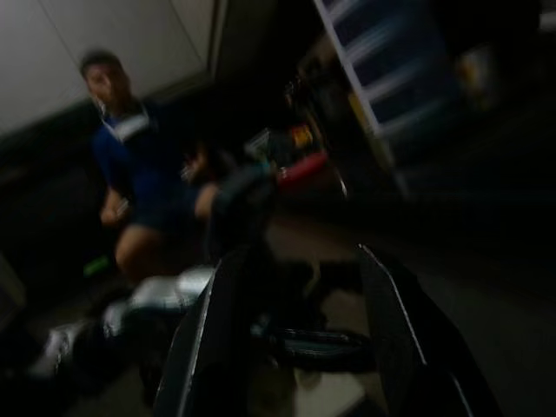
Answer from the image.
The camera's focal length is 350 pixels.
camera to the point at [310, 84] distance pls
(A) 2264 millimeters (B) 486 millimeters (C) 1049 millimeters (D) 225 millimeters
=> C
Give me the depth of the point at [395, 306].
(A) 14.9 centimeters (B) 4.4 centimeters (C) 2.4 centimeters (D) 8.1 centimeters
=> D
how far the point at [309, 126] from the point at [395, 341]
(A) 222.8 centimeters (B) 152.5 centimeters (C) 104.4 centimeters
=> C
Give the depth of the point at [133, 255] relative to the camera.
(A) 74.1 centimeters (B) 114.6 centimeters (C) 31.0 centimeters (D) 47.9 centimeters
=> B
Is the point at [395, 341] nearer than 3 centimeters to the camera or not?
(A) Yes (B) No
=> B
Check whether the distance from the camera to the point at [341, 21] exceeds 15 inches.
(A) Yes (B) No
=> A
